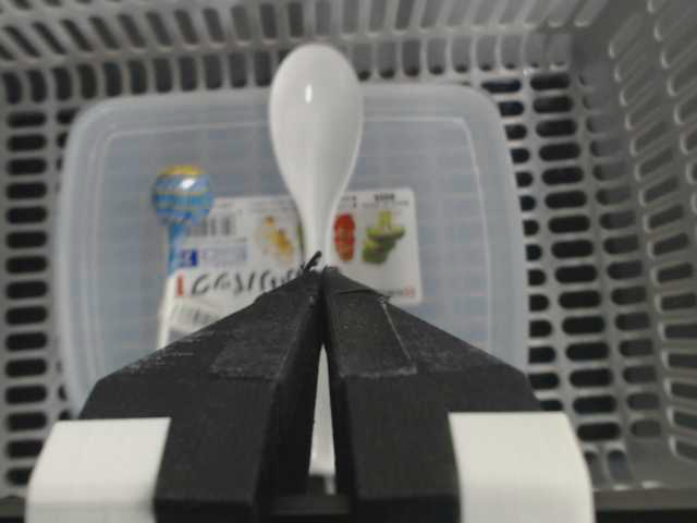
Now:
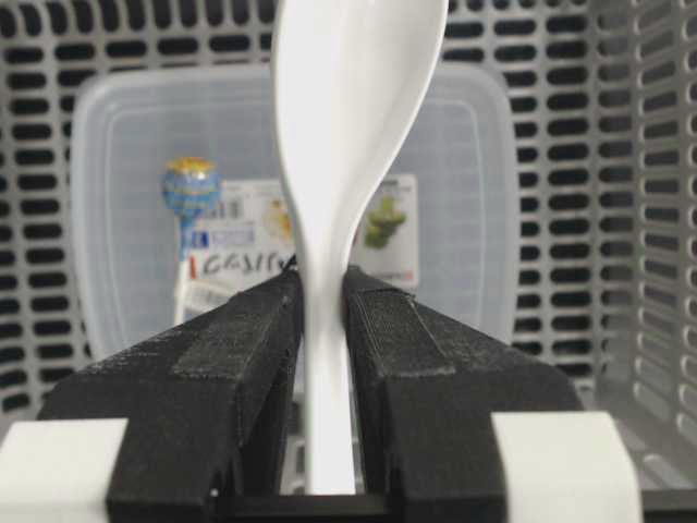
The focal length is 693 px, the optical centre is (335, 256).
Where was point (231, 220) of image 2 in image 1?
[222, 237]
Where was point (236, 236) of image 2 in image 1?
[228, 254]
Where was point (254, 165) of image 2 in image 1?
[247, 181]
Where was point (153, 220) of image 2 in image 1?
[140, 238]
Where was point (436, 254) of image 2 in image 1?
[438, 268]
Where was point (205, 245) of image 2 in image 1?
[194, 264]
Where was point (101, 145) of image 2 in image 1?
[93, 163]
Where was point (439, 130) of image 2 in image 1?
[434, 144]
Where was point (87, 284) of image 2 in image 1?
[66, 303]
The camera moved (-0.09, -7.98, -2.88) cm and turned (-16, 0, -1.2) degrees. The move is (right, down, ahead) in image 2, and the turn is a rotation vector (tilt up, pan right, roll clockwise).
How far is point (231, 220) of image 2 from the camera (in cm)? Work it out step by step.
Match in image 1: (222, 237)
Lens distortion: small
With the camera's turn undone = (222, 237) rotated by (16, 0, 1.2) degrees = (219, 34)
Parallax in y = 34 - 220 = -186 px
Pixels from centre = 34 - 256 = -222 px
Depth = (focal length × move down - pixels from centre × move ahead) / parallax = (693 × (-7.98) - (-222) × (-2.88)) / (-186) = (-5530.14 - 639.36) / (-186) = -6169.5 / (-186) = 33.2 cm
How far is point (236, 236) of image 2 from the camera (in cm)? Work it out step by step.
Match in image 1: (228, 254)
Lens distortion: small
With the camera's turn undone = (228, 254) rotated by (16, 0, 1.2) degrees = (226, 53)
Parallax in y = 53 - 236 = -183 px
Pixels from centre = 53 - 256 = -203 px
Depth = (focal length × move down - pixels from centre × move ahead) / parallax = (693 × (-7.98) - (-203) × (-2.88)) / (-183) = (-5530.14 - 584.64) / (-183) = -6114.78 / (-183) = 33.4 cm
